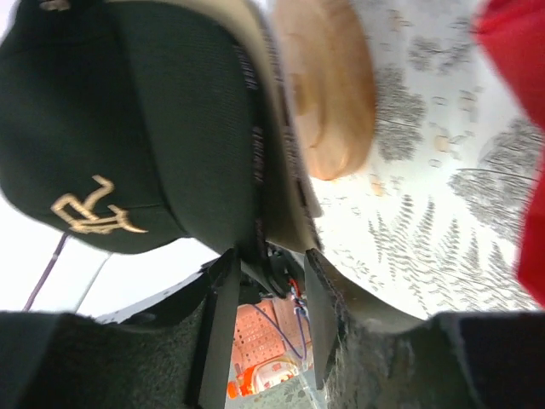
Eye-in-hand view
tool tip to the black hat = 8.8 cm.
